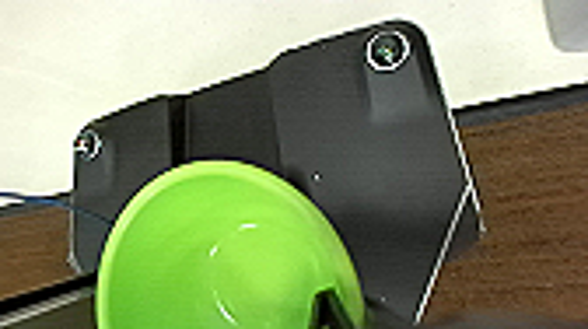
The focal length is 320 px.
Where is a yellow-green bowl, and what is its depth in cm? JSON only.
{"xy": [222, 257], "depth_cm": 17.3}
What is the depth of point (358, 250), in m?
0.389
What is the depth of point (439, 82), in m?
0.397
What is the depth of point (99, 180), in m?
0.575
